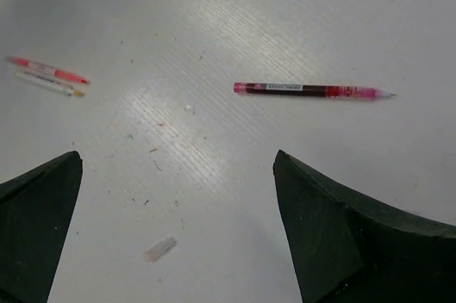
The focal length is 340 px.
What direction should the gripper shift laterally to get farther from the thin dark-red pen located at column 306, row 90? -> Left.
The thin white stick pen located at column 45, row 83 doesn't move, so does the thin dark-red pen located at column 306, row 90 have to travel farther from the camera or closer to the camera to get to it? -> Farther.
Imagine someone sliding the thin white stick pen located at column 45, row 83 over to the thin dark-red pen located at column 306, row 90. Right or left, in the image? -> Right.
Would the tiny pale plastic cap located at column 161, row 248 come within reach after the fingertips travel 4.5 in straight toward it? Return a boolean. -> False
